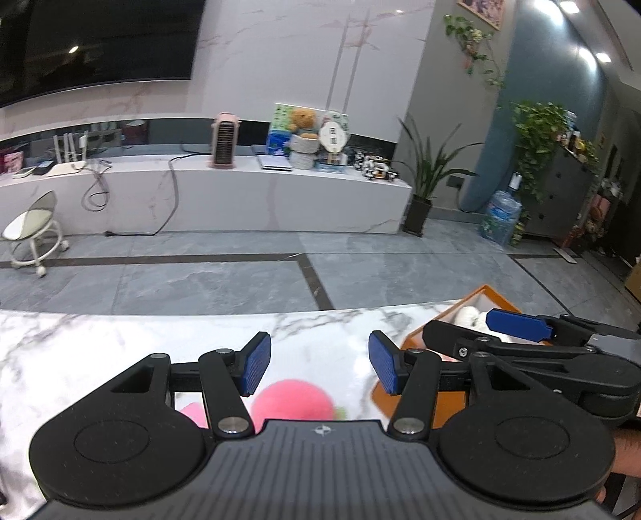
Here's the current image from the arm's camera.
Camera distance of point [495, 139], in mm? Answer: It's 1856 mm away.
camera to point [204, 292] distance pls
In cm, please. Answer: Its depth is about 100.9 cm.
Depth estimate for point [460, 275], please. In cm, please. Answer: The depth is 151.1 cm.
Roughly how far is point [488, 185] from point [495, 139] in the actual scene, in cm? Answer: Roughly 40.8 cm.
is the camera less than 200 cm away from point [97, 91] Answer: yes
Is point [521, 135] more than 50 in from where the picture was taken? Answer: yes
